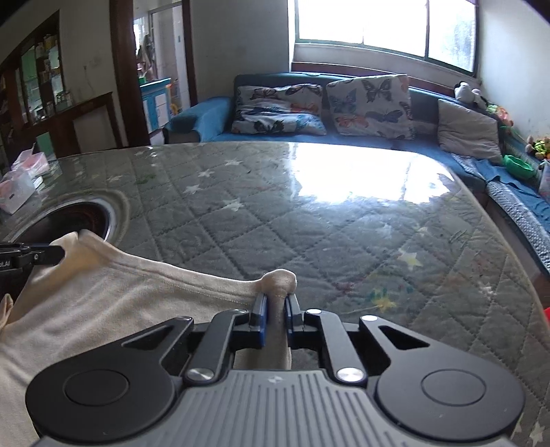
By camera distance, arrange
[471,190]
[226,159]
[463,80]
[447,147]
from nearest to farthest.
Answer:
[226,159] < [471,190] < [447,147] < [463,80]

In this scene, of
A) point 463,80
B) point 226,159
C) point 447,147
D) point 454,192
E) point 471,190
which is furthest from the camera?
point 463,80

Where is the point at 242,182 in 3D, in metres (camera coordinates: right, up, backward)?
(-0.043, 0.074, -0.326)

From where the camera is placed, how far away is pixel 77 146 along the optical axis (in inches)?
79.37

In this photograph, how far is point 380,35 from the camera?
181.0 centimetres

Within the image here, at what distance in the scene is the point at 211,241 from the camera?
23.7 centimetres

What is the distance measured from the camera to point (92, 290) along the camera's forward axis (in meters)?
0.16

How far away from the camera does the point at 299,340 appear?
0.09 m

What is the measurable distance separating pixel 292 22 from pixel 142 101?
1701mm

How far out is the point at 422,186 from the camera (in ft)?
1.04

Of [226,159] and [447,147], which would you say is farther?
[447,147]

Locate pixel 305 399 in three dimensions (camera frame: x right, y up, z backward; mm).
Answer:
(7, -36, -49)

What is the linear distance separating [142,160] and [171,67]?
4.27m

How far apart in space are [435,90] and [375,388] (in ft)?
8.84

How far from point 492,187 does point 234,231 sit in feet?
5.16

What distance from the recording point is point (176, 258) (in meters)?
0.22

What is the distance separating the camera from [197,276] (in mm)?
171

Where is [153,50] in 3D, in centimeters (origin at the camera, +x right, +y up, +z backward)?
(-193.1, 298.1, -285.8)

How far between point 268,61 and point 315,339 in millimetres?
2082

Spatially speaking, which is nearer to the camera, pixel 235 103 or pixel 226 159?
pixel 226 159

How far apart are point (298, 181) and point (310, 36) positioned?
2.60 meters

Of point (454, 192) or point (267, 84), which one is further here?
point (267, 84)

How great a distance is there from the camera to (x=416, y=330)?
0.16 metres
